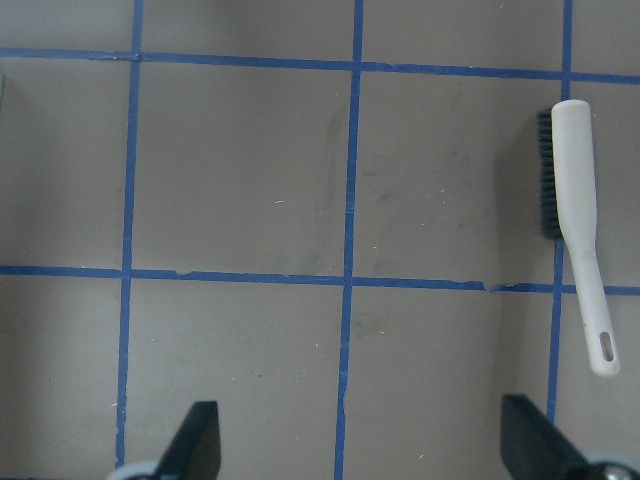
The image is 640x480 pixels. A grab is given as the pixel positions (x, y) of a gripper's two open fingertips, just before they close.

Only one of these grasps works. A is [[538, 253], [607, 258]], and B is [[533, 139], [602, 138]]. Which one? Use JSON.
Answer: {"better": "A", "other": "off_balance"}

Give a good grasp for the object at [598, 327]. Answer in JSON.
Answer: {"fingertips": [[531, 231], [603, 237]]}

